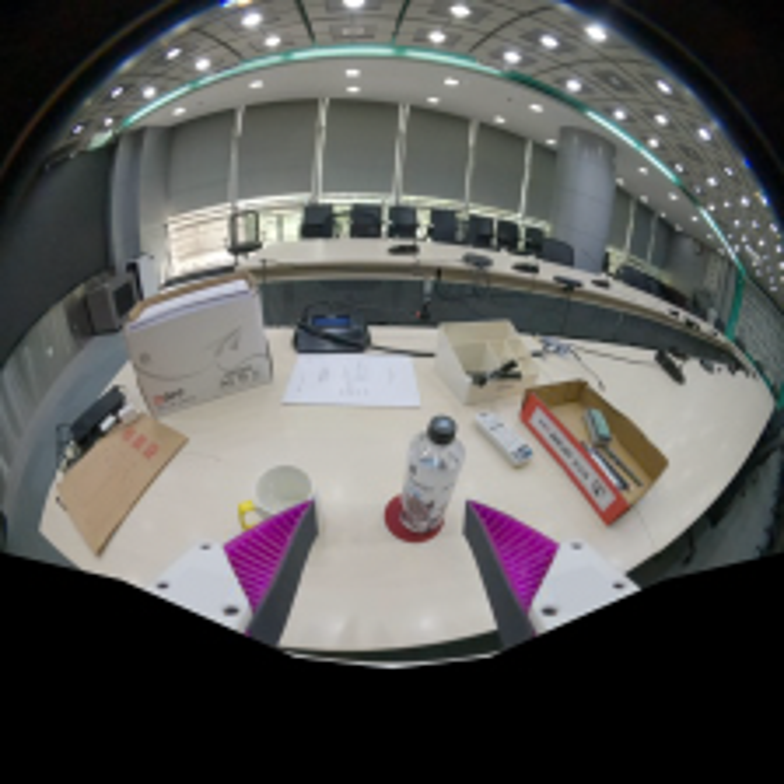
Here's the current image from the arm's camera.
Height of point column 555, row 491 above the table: 0.000 metres
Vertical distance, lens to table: 0.410 metres
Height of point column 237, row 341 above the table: 0.130 metres
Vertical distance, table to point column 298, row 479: 0.071 metres
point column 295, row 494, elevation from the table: 0.039 metres
